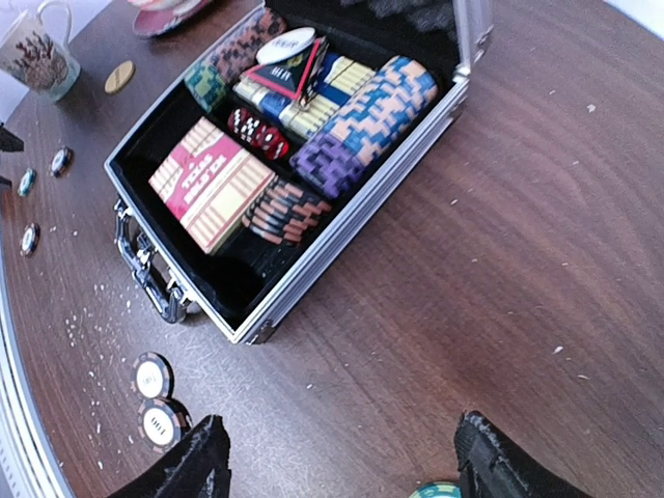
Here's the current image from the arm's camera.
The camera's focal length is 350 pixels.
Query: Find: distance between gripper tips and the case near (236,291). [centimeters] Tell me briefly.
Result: The gap is 12.9 centimeters.
